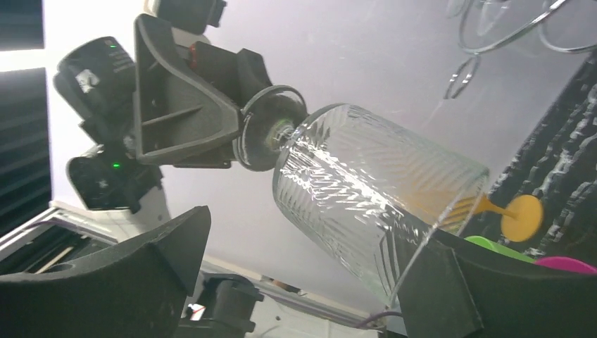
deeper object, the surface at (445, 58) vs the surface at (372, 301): the surface at (372, 301)
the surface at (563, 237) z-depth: 14.9 in
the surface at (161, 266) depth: 3.8 in
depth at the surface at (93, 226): 30.5 in
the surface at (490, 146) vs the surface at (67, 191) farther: the surface at (67, 191)
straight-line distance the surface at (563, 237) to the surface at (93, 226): 37.3 in
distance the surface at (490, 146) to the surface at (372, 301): 19.4 in
